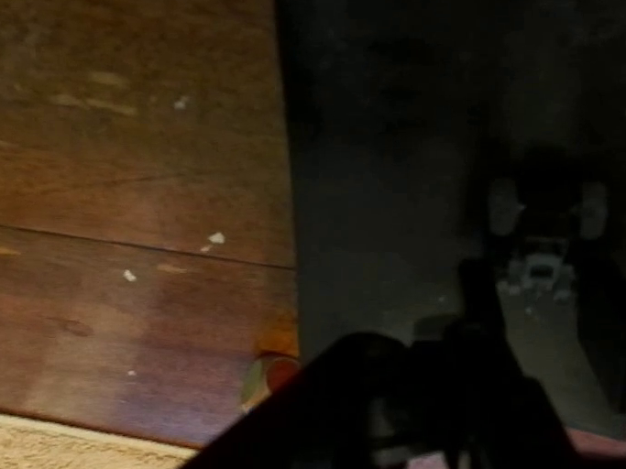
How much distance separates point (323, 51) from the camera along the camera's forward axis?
0.458 feet

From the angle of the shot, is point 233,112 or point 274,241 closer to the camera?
point 233,112

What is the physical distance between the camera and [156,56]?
0.15 metres

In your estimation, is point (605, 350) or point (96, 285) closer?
point (605, 350)

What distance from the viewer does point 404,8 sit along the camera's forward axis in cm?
12.7

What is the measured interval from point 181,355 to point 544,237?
160 mm

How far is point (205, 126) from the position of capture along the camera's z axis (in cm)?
16.6

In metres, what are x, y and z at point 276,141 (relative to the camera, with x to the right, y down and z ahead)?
(-0.008, -0.023, 0.165)

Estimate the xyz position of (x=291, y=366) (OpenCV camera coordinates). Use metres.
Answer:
(-0.007, 0.048, 0.249)

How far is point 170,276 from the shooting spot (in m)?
0.22

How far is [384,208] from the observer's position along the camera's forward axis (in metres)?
0.17

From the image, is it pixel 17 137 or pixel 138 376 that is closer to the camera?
pixel 17 137

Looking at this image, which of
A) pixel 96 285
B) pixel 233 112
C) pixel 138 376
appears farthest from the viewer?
pixel 138 376

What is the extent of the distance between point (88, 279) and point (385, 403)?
0.467 ft

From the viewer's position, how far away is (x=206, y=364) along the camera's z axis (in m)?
0.27

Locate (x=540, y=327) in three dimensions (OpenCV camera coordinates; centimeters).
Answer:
(6.3, 2.6, 18.0)

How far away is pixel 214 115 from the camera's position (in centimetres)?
16.2

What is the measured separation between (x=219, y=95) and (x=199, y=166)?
26mm

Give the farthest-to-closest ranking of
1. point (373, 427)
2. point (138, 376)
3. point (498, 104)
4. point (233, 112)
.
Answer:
point (138, 376) > point (233, 112) > point (498, 104) > point (373, 427)

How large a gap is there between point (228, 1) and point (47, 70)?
4.9 cm

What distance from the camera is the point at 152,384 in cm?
28.8

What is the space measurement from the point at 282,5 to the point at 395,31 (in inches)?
0.89
